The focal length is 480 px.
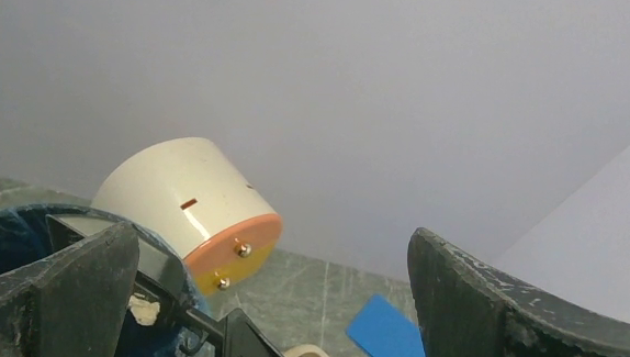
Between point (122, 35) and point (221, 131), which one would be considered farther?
point (221, 131)

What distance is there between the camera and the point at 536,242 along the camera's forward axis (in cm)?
106.1

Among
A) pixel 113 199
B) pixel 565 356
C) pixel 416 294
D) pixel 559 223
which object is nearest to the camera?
pixel 565 356

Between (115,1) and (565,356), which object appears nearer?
(565,356)

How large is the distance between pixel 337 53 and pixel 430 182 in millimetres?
351

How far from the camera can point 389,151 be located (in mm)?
867

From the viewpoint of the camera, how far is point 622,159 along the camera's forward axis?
948mm

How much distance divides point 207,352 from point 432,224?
716 millimetres

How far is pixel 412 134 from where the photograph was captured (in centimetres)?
84.9

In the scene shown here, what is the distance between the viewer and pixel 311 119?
2.602 ft

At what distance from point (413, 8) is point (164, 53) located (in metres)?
0.368

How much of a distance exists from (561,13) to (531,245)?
530 millimetres

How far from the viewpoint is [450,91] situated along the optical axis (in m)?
0.802

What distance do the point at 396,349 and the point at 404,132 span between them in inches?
17.10

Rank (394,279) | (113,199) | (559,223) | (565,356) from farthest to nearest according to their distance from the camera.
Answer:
(394,279) > (559,223) > (113,199) > (565,356)

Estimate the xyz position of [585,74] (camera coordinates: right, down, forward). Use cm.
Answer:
(45.8, -17.7, 82.0)

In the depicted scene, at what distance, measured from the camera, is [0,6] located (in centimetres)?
59.5

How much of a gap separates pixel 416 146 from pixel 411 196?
12.6 cm

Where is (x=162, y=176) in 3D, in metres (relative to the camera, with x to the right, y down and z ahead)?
(-0.200, -0.003, 0.613)

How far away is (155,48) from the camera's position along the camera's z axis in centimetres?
66.8

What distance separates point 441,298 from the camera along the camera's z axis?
11.8cm

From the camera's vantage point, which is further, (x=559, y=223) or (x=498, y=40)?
(x=559, y=223)

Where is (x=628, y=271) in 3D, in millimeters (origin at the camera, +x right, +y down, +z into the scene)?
(567, 169, 882)
